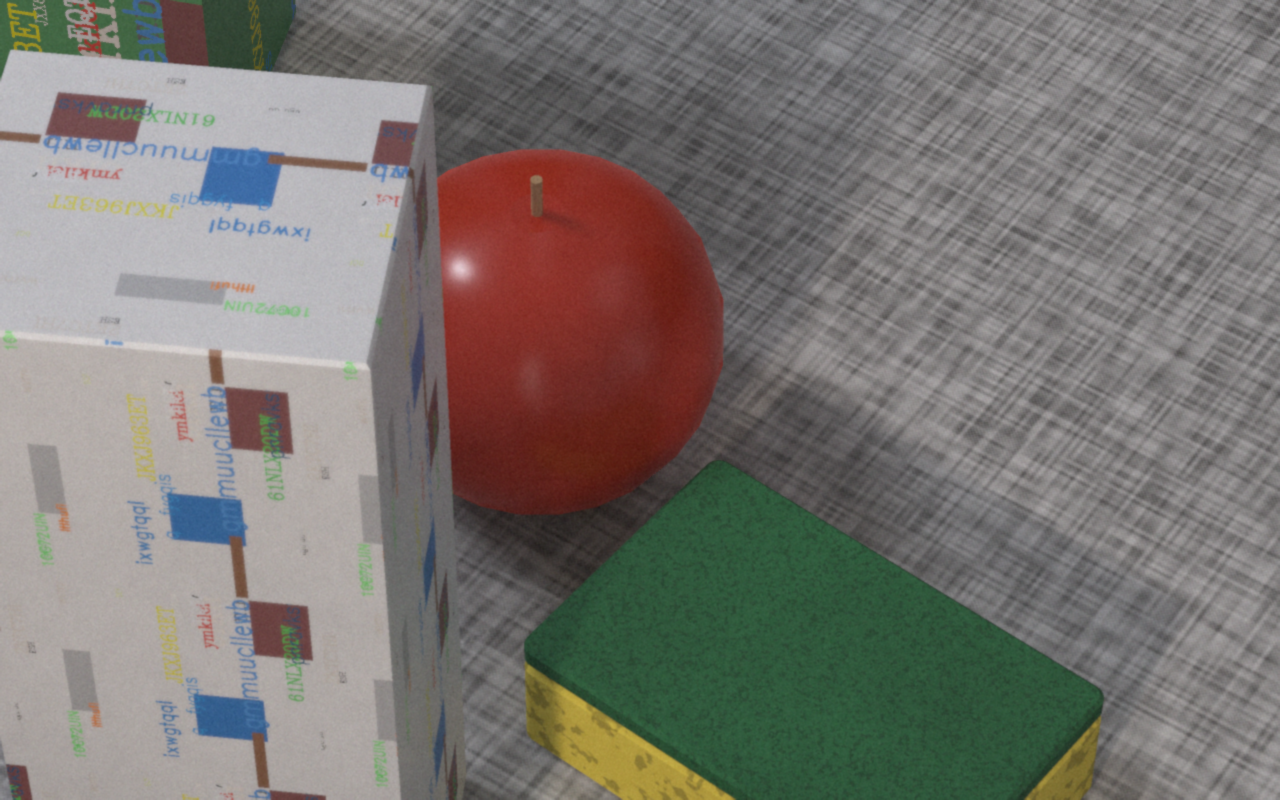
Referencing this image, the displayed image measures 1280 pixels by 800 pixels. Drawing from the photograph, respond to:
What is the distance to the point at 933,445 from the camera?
92.5cm

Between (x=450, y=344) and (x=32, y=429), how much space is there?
0.19m

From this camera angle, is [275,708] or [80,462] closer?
[80,462]

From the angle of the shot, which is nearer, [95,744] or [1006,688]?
[95,744]

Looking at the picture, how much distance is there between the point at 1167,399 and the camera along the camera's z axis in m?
0.93

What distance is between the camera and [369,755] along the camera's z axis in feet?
2.45

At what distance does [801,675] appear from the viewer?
840 mm

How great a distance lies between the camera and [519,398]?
859 millimetres

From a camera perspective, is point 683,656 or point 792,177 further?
point 792,177

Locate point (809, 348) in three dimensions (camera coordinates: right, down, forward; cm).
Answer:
(3.9, -1.2, 94.4)

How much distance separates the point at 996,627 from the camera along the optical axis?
0.85 metres

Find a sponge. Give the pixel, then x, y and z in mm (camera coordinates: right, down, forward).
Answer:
(793, 670), at (32, 56, 841)

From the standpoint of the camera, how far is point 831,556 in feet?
2.83

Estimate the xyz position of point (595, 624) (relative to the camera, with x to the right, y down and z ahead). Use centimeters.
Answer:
(-0.9, 4.7, 84.9)

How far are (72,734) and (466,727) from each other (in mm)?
138

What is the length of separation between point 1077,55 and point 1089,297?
8.2 cm

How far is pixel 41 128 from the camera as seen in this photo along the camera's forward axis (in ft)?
2.30
